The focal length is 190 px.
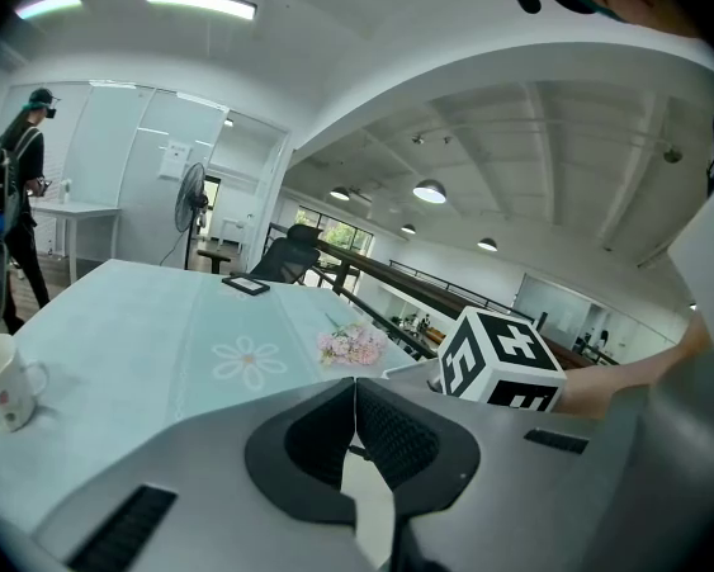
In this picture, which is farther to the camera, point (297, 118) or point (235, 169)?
point (235, 169)

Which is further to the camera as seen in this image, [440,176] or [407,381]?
[440,176]

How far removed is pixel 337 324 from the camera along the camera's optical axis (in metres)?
0.645

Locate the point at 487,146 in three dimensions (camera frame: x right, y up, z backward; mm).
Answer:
(2330, 2492, -2586)

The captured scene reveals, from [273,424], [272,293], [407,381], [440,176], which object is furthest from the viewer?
[440,176]

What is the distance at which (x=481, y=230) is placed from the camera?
5.121 m

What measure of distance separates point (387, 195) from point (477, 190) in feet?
8.849

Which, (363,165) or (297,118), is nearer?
(297,118)

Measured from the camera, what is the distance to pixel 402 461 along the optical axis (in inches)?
2.46

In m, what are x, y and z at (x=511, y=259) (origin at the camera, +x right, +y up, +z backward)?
(4.445, 0.777, -4.630)

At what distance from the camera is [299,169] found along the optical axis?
4.912m

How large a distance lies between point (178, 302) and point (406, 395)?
1.958 feet

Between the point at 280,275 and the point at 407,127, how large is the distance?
140.17 inches

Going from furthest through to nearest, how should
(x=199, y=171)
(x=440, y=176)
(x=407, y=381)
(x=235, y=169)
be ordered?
(x=440, y=176), (x=235, y=169), (x=199, y=171), (x=407, y=381)

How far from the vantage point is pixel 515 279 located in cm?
467.6

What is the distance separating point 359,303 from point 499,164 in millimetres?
4150

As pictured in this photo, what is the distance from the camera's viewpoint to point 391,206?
592.4 cm

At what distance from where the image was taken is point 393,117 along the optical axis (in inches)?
107.23

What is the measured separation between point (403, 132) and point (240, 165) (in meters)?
3.490

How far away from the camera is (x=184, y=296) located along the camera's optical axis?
0.439m

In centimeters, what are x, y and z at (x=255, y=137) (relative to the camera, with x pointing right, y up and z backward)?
(-221.3, 328.4, -329.2)

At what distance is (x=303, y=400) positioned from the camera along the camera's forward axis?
7.4cm

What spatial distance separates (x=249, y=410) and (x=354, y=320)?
0.671 meters
